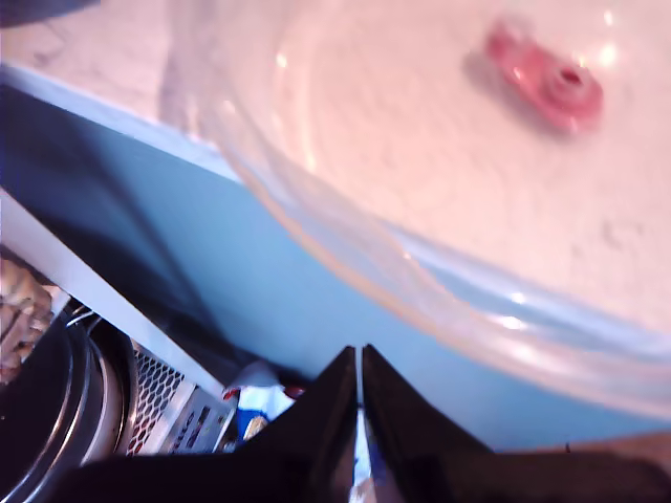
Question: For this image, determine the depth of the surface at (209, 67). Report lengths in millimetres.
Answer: Roughly 207 mm from the viewpoint.

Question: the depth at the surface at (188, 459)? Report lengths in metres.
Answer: About 0.058 m.

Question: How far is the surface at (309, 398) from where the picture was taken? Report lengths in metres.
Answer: The camera is 0.100 m from the surface at (309, 398).

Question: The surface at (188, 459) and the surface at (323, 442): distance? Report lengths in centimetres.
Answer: 3.0 cm or so.

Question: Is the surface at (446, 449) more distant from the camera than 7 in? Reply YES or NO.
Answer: NO

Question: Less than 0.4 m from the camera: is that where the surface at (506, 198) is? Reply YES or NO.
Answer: YES

